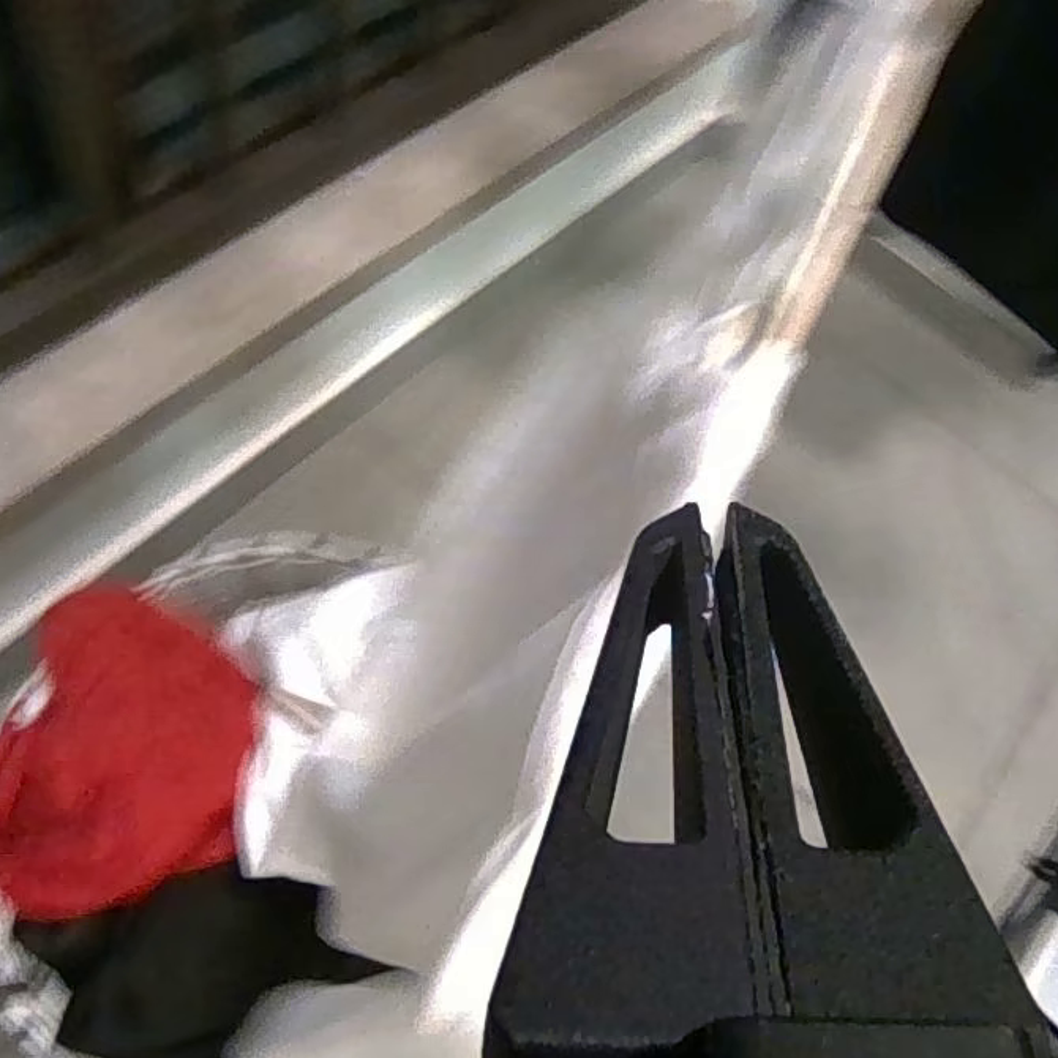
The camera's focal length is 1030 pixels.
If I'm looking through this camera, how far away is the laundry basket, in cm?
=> 72.3
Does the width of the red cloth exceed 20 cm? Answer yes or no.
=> no
